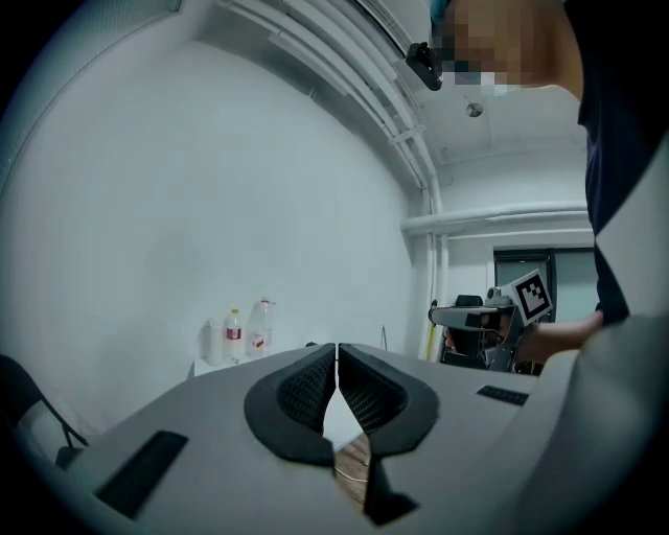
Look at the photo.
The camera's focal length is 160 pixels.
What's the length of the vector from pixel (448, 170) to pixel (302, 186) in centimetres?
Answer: 242.9
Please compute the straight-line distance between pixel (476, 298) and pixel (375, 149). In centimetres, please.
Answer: 229.1
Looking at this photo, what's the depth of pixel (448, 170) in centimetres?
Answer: 193.7
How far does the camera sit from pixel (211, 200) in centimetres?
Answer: 58.1
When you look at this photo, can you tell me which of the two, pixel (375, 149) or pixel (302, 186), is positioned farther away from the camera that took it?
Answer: pixel (375, 149)
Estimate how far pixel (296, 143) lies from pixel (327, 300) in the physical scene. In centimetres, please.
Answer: 111.4
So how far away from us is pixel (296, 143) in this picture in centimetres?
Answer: 90.4
